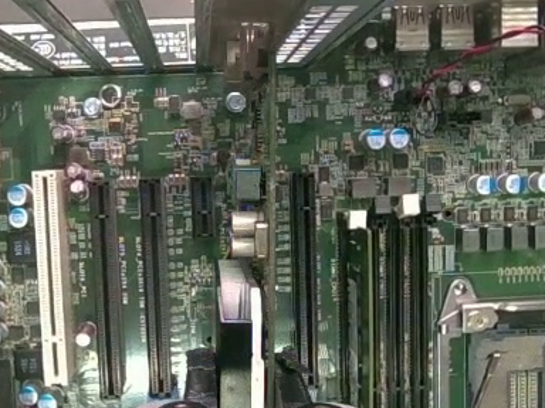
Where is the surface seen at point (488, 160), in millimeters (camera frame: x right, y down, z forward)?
(91, -18, 244)

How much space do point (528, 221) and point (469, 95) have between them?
0.197 ft

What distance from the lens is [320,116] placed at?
234 mm

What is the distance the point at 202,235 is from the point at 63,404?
0.303ft

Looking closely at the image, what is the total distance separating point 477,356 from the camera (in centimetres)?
24.9

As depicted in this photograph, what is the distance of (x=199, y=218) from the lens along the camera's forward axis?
226 mm

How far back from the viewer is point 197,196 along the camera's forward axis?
0.224m

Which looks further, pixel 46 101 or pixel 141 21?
pixel 46 101

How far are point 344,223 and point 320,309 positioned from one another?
0.038 metres

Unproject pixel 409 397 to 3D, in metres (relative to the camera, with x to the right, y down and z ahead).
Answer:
(0.058, 0.083, 0.246)

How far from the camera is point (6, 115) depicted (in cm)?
21.7

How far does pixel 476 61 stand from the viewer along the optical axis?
23.8 cm

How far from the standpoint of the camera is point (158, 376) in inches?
9.07

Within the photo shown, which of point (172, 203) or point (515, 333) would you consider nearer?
point (172, 203)

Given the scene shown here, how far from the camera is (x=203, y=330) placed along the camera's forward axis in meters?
0.234

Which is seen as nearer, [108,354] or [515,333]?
[108,354]

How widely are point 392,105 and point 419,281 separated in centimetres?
7.4

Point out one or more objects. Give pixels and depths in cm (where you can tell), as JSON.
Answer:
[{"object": "empty CPU socket", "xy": [525, 366], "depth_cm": 25.2}, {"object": "gpu", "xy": [259, 316]}]
